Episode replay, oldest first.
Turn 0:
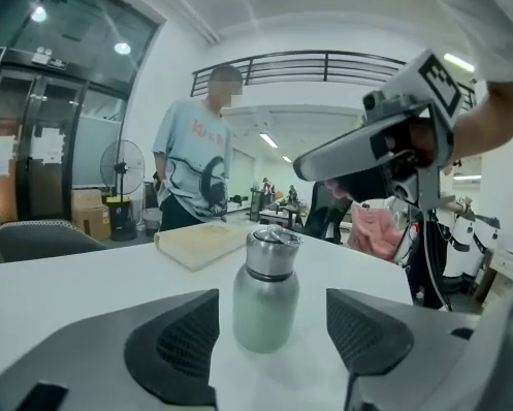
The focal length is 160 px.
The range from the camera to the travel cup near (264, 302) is 0.128 metres.
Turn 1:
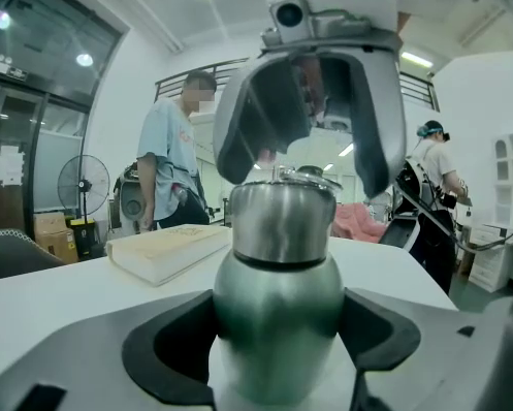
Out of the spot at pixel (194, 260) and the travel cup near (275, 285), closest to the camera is the travel cup near (275, 285).
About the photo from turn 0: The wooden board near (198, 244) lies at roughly 0.321 metres from the camera.
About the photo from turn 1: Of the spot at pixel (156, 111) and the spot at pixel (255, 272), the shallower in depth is the spot at pixel (255, 272).
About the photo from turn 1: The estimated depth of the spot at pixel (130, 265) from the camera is 0.209 metres.
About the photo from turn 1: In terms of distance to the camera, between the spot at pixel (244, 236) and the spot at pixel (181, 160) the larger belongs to the spot at pixel (181, 160).
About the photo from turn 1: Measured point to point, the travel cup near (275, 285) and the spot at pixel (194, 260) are 0.239 metres apart.
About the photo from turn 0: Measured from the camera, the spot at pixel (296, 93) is 2.101 metres away.
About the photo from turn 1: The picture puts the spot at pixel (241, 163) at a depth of 0.095 metres.
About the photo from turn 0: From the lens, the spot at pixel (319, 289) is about 0.254 metres away.
